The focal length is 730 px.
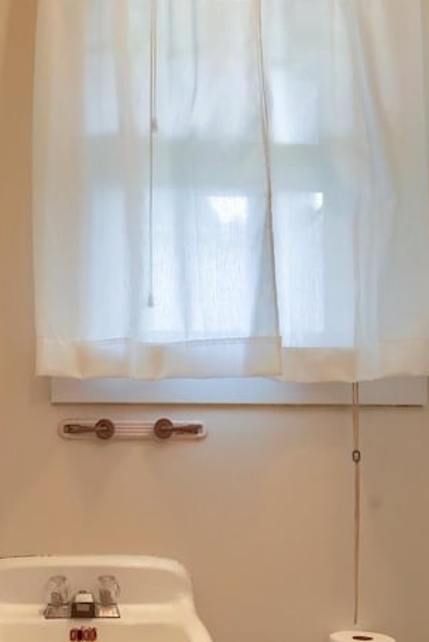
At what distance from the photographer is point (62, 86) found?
60.9 inches

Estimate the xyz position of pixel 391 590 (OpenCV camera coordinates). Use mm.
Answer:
(402, 618, 1661)

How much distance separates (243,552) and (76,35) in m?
1.17

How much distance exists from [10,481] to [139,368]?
393mm

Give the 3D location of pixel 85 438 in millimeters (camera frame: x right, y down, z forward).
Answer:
(-288, 263, 1588)

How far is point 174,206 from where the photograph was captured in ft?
5.10

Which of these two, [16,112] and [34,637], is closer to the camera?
[34,637]

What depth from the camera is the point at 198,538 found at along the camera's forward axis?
160cm

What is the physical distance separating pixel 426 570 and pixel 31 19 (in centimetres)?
154

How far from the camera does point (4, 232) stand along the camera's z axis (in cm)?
162

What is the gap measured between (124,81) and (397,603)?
4.24 ft

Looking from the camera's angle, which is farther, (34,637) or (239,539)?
(239,539)

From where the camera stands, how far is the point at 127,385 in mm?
1603

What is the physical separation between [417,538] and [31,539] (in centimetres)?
88

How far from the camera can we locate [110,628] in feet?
4.60

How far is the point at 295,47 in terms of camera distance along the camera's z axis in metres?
1.66

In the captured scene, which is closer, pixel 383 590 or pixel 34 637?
pixel 34 637

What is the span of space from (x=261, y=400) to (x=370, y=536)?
40 centimetres

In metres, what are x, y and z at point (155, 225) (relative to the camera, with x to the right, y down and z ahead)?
(-0.13, -0.20, 1.54)

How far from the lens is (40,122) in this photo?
5.04 feet

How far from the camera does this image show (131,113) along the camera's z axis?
1.55 meters
